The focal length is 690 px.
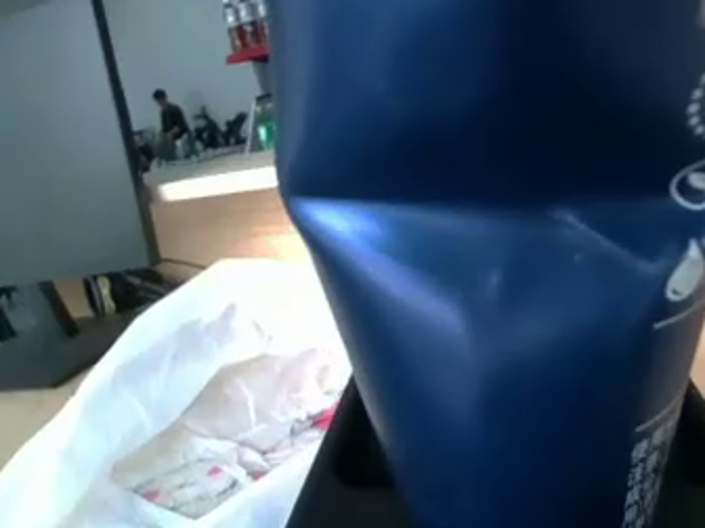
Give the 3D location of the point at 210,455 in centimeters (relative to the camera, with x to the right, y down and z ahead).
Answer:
(-10.3, 14.4, 52.5)

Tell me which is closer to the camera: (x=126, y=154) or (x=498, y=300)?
(x=498, y=300)

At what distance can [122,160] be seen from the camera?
73.0cm

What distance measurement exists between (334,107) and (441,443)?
29 mm

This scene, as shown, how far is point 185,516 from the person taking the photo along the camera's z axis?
0.46 metres

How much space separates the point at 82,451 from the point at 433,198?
0.51m

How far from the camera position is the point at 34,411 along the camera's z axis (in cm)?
73.6

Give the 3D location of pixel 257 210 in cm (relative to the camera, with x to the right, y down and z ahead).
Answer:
(-10.5, -6.0, 81.4)

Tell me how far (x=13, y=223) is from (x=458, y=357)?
2.834 ft

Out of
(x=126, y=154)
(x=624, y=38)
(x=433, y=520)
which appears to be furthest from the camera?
(x=126, y=154)

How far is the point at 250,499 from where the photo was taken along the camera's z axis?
38.1 centimetres

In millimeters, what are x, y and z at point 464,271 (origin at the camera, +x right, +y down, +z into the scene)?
(8, 1, 50)

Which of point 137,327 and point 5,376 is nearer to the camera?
point 137,327

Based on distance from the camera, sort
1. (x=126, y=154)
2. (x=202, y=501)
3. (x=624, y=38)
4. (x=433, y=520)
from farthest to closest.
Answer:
(x=126, y=154) → (x=202, y=501) → (x=433, y=520) → (x=624, y=38)

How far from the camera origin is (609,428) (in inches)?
2.12

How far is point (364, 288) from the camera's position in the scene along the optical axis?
0.176ft

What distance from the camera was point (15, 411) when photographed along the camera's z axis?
75.3cm

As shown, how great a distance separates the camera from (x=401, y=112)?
47 millimetres

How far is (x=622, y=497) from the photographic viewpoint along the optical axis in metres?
0.06

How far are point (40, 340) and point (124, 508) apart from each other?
0.52 metres

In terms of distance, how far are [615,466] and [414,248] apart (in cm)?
2.7
